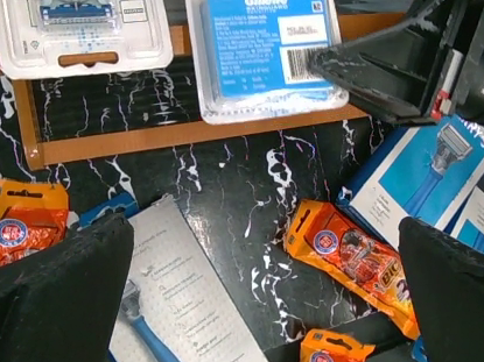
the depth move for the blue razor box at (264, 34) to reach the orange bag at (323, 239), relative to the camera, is farther
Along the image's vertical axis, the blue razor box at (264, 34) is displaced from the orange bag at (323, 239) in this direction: up.
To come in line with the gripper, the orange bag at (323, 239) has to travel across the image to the left.
